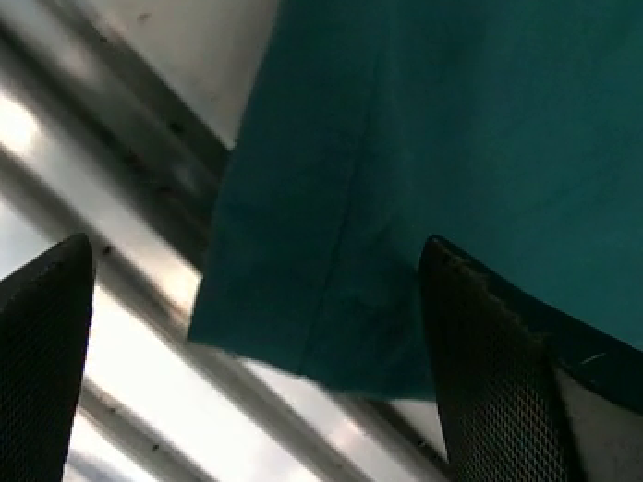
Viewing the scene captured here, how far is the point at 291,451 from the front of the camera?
191 mm

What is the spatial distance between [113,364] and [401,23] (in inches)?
4.11

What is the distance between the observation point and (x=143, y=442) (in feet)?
0.593

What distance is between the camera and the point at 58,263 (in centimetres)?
11.8

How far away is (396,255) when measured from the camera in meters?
0.164

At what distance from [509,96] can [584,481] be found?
103mm

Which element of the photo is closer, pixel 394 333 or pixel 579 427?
pixel 579 427

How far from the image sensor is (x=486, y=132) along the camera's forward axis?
16.6cm

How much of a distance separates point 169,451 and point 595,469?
12.8 centimetres

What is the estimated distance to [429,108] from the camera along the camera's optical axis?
0.520 ft

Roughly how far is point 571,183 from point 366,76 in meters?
0.061

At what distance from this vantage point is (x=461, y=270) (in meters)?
0.129

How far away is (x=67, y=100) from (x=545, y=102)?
108 millimetres

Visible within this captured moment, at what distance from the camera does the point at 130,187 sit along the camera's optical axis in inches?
6.40

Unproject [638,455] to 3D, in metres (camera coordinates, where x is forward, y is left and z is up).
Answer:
(0.072, -0.030, -0.020)

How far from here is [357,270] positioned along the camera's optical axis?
0.162 m

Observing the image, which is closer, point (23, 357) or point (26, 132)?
point (23, 357)

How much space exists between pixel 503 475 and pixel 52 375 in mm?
70

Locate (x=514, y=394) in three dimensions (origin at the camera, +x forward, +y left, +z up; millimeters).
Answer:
(101, -26, -21)

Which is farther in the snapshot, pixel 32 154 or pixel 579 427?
pixel 32 154

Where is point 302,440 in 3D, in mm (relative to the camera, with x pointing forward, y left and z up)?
(193, 6, -53)
